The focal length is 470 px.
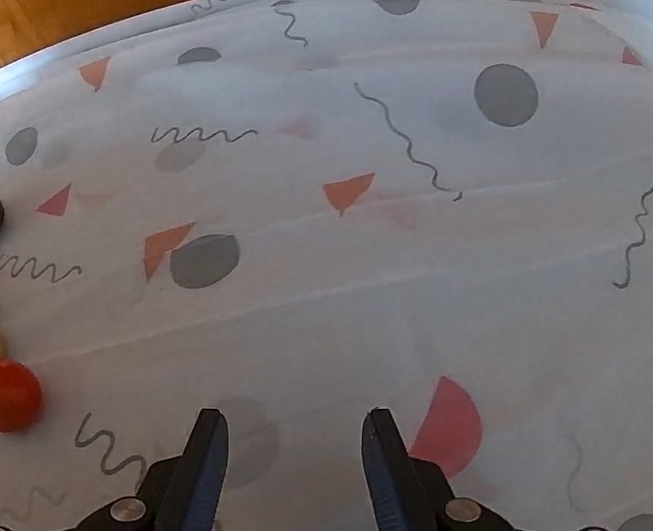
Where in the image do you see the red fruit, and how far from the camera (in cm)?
(7,394), 13.5 cm

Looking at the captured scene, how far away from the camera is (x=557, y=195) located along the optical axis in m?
0.190

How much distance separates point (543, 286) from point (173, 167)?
190mm

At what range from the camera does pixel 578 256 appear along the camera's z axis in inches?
6.64

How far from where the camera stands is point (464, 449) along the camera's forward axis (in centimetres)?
12.9

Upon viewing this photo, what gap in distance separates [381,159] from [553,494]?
0.164 meters

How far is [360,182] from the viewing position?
0.211 metres

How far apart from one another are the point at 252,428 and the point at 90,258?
121 millimetres

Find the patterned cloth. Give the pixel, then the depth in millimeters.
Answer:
(455, 225), 187 millimeters

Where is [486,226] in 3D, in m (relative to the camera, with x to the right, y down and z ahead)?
(0.066, -0.017, 0.184)

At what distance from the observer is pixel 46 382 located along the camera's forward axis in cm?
15.8

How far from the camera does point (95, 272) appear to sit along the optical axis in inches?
7.63

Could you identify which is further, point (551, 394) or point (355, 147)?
point (355, 147)

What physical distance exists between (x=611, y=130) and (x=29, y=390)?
0.894 ft

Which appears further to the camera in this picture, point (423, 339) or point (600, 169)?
point (600, 169)

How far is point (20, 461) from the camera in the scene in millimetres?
136

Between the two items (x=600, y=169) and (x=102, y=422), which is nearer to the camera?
(x=102, y=422)

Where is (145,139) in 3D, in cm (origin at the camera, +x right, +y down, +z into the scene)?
(-10.9, -7.9, 26.1)

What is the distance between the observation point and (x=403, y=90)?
217 millimetres
